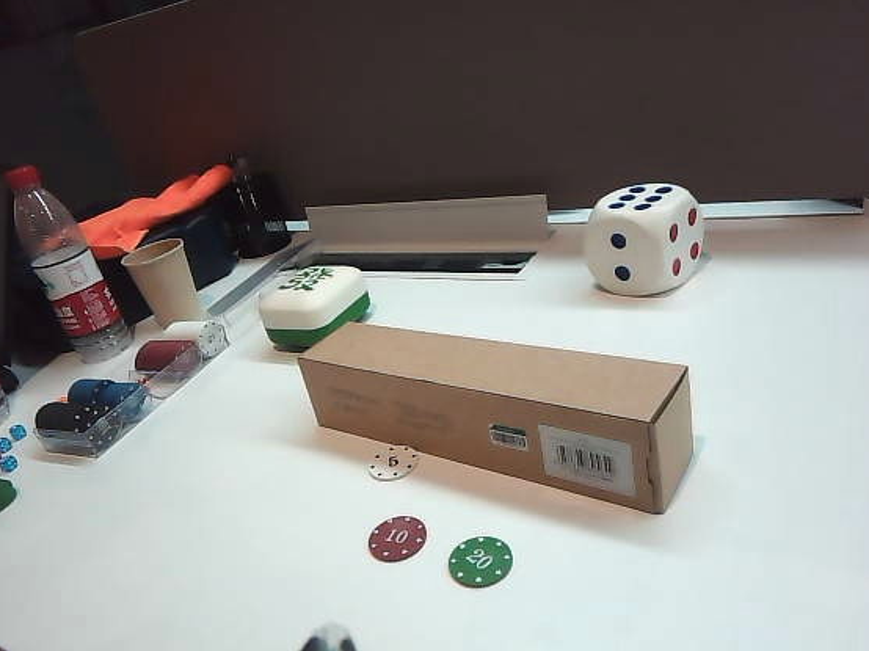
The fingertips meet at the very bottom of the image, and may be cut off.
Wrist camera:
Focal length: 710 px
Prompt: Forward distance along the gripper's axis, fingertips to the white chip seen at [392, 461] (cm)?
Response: 35.4 cm

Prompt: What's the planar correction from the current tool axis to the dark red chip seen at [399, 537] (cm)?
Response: 0.5 cm to the right / 25.8 cm down

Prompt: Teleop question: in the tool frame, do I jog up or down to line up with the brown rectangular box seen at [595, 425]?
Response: Down

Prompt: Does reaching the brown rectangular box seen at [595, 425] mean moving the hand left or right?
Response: Right

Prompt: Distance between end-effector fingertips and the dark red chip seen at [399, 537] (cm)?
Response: 37.5 cm

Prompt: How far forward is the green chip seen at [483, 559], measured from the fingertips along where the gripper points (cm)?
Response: 24.2 cm

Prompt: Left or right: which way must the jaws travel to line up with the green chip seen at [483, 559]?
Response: Right

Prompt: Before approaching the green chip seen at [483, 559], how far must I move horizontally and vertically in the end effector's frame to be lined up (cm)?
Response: 5.6 cm to the right / 24.3 cm down

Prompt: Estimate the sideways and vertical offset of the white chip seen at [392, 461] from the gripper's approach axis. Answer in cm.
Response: 0.1 cm to the left / 26.2 cm down

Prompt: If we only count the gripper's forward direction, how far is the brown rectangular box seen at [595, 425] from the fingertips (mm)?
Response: 281 mm

